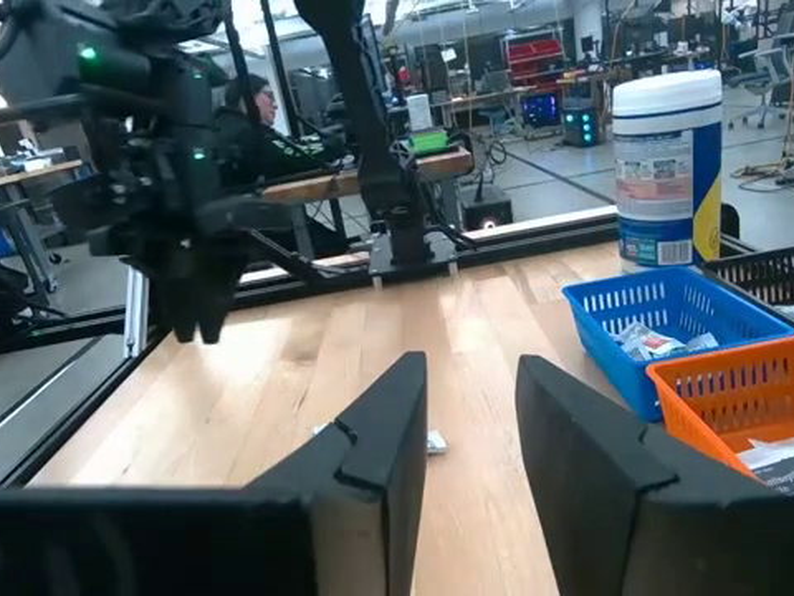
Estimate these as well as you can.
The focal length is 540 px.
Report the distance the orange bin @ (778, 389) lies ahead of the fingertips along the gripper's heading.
Roughly 0.223 m

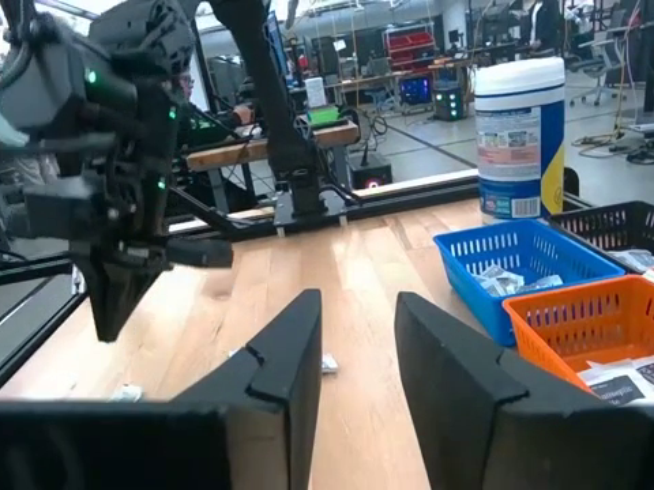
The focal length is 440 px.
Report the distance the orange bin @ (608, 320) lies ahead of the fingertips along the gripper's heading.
Roughly 0.223 m

